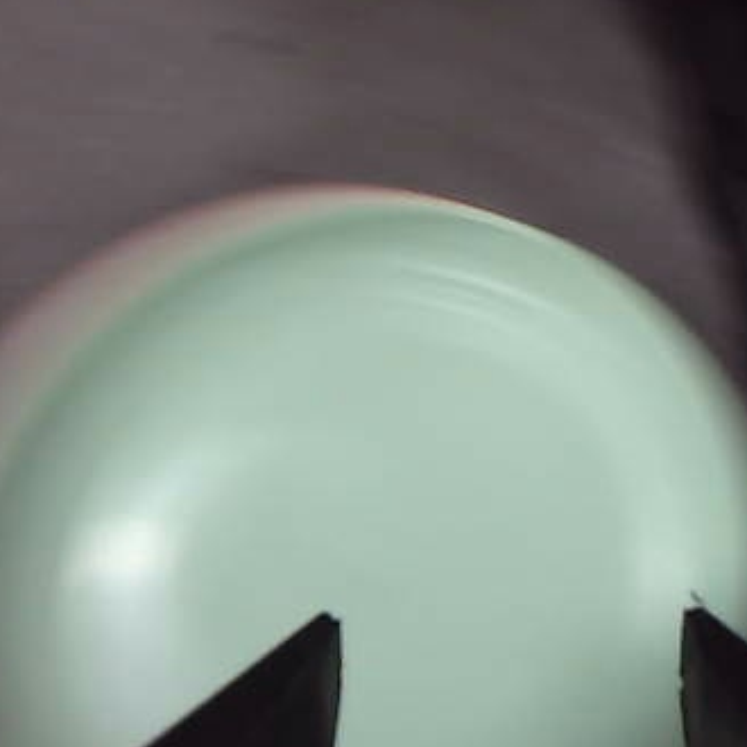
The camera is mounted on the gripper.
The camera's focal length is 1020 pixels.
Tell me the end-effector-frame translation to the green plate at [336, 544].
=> Left: 4.8 centimeters, then down: 6.6 centimeters, then forward: 14.3 centimeters
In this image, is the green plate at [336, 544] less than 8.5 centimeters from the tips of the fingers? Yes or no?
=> No
